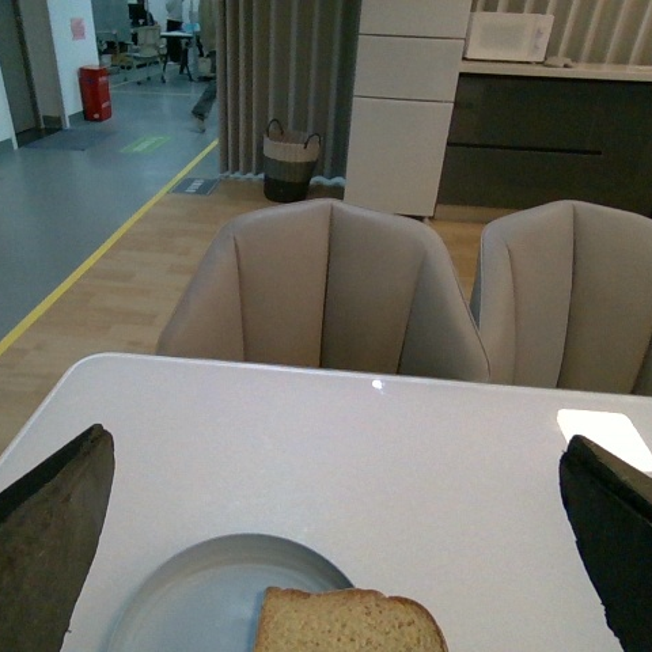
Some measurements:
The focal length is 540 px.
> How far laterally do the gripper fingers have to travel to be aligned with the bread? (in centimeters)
right 3.9 cm
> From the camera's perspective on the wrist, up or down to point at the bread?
down
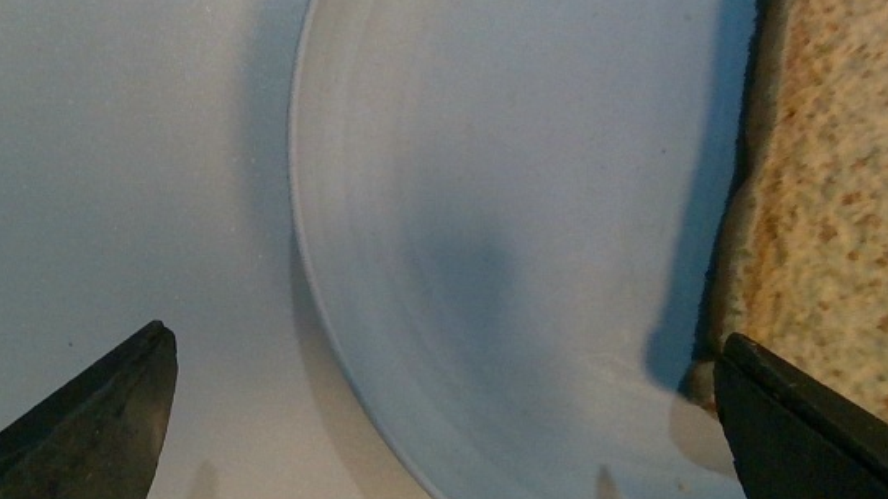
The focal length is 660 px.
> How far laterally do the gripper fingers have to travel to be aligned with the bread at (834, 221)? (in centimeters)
right 8.2 cm
